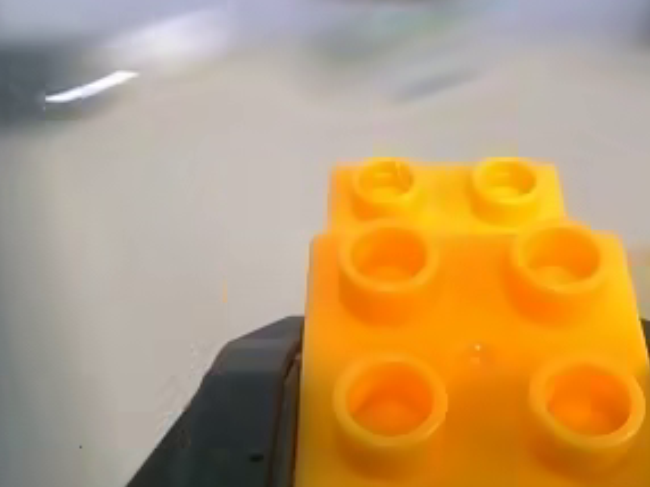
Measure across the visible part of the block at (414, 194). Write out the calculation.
Real size ≈ 2.5 cm
Opposite edges: (330, 194), (560, 194)
Apparent size = 560 − 330 = 230 px
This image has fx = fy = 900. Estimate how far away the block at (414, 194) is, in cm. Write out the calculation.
Distance from the camera = focal length × real size ÷ apparent size = 900 × 2.5 ÷ 230 = 9.8 cm
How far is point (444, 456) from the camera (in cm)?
7.3
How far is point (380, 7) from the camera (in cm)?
51.1
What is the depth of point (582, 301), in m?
0.081
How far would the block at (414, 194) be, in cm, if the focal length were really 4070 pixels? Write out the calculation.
Distance from the camera = focal length × real size ÷ apparent size = 4070 × 2.5 ÷ 230 = 44.2 cm
